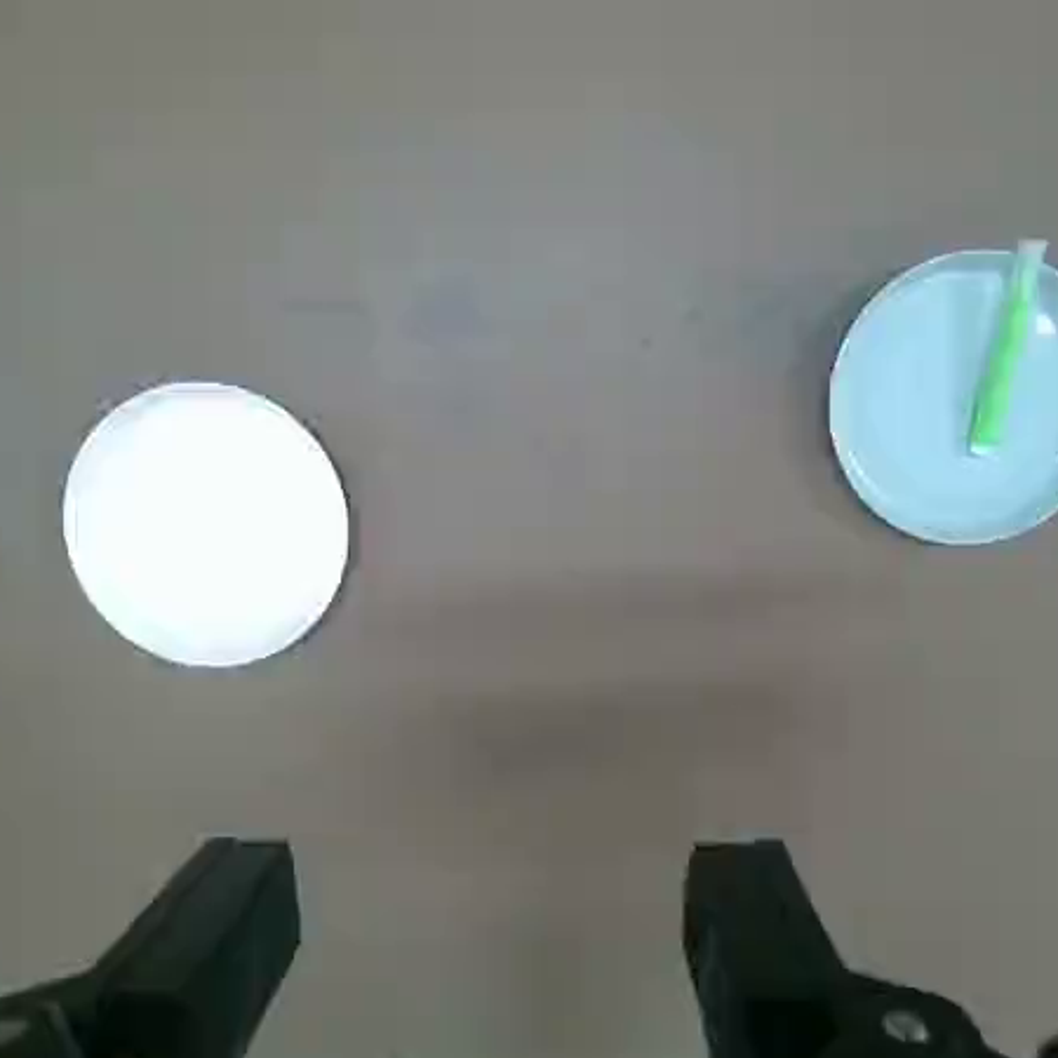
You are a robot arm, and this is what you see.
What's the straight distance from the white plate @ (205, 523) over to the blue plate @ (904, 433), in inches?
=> 18.1 in
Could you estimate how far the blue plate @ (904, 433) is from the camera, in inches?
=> 23.2 in
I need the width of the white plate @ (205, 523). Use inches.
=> 7.3 in
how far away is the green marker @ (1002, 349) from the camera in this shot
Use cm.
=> 57.2 cm
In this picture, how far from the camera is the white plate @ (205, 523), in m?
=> 0.593 m
